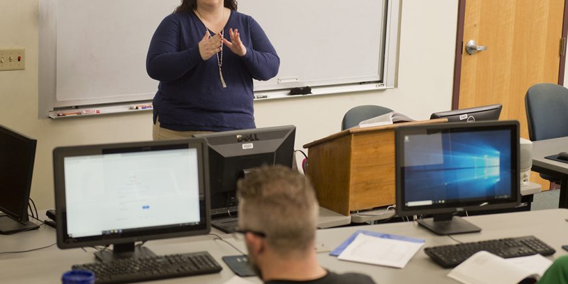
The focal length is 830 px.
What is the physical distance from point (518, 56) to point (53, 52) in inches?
136

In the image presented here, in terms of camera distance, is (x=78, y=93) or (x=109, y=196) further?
(x=78, y=93)

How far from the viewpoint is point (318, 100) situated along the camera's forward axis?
5.36 meters

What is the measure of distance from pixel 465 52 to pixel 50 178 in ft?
9.86

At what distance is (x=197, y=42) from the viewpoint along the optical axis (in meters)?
4.07

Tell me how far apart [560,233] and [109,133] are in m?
2.53

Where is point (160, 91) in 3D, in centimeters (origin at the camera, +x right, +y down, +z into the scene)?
(-63, -25, 419)

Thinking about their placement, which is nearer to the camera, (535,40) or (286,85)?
(286,85)

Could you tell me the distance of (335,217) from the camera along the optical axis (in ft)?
11.1

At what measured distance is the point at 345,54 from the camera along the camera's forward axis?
5.42 m

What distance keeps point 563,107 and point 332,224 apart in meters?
2.45

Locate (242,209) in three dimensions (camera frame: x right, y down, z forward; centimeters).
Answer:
(-10, 16, 200)

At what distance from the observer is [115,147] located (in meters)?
2.71

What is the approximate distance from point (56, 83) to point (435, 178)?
7.36 ft

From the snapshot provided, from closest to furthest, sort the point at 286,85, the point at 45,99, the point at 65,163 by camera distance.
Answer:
1. the point at 65,163
2. the point at 45,99
3. the point at 286,85

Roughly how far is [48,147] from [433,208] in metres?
2.28

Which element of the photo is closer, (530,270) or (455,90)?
(530,270)

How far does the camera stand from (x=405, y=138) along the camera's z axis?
3.05 metres

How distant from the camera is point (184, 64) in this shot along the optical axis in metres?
3.90

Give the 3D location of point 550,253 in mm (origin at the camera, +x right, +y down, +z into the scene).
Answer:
(947, 396, 2952)

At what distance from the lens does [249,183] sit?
201 cm

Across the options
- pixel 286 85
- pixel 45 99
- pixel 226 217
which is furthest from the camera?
pixel 286 85

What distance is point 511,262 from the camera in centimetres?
282
